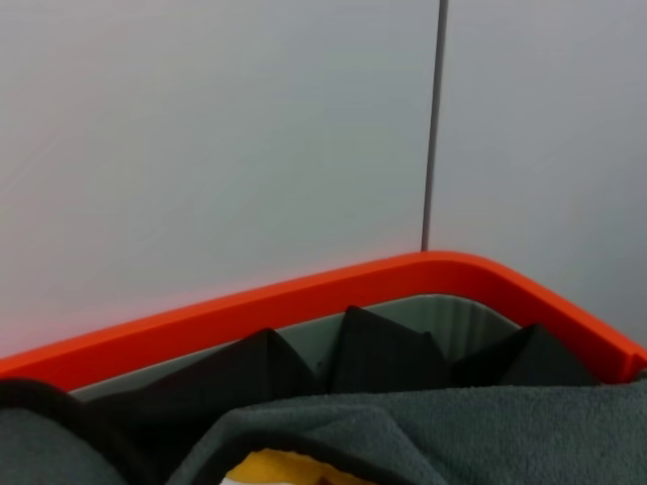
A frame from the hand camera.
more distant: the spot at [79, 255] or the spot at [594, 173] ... spot at [594, 173]
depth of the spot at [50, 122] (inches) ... 8.5
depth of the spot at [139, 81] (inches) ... 8.8
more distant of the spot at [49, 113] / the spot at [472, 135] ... spot at [472, 135]
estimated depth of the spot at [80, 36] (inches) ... 8.2
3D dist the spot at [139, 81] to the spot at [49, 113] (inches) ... 1.3
